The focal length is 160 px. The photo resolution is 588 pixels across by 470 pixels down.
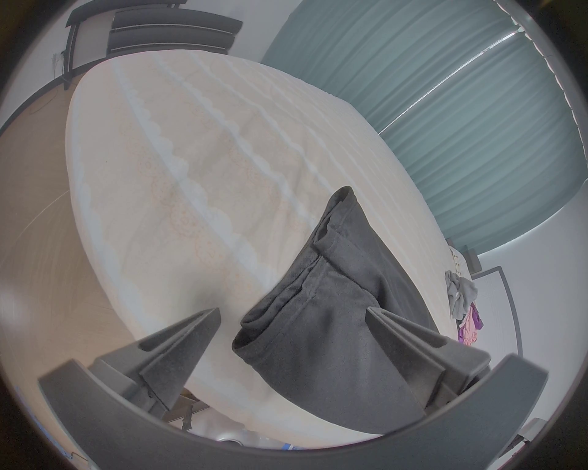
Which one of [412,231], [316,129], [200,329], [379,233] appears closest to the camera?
[200,329]

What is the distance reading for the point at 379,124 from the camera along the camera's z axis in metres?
1.160

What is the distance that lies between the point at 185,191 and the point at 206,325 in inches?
3.59

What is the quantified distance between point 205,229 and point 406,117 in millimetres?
1712

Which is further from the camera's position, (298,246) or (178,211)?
(298,246)

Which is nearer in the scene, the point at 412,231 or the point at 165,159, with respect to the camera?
the point at 165,159

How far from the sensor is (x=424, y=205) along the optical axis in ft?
2.862

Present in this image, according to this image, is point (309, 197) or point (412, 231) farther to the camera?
point (412, 231)

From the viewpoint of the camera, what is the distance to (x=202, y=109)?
136 mm

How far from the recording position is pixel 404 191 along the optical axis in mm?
543

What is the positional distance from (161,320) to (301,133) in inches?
11.21

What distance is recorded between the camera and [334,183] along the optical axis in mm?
225

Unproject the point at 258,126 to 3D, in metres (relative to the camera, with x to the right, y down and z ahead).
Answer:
(-0.044, -0.141, 0.178)

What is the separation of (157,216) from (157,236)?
14 mm

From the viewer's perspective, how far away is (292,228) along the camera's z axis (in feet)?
0.477

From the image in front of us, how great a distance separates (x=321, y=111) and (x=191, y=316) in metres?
0.502

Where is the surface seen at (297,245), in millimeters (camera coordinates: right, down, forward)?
(3, 9, 139)

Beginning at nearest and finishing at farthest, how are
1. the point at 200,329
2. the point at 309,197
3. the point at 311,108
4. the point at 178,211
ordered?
1. the point at 200,329
2. the point at 178,211
3. the point at 309,197
4. the point at 311,108

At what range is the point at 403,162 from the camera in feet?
4.015

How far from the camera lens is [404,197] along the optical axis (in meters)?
0.482

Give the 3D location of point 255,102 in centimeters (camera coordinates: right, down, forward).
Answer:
(-6.0, -21.0, 20.1)

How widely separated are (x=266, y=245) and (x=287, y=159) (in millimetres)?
118

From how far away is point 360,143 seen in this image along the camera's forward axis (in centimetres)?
44.1
